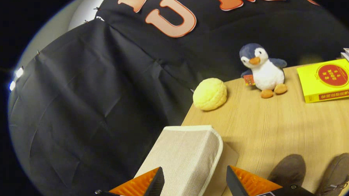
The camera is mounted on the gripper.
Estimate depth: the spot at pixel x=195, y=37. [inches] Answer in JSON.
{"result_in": 26.1}
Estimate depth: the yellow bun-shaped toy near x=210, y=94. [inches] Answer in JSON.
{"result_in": 20.6}
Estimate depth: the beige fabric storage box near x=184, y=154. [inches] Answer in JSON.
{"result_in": 9.8}
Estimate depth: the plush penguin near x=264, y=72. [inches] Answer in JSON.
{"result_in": 14.5}
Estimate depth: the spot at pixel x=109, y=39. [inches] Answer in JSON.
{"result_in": 33.7}
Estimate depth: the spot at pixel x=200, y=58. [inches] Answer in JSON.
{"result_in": 31.0}
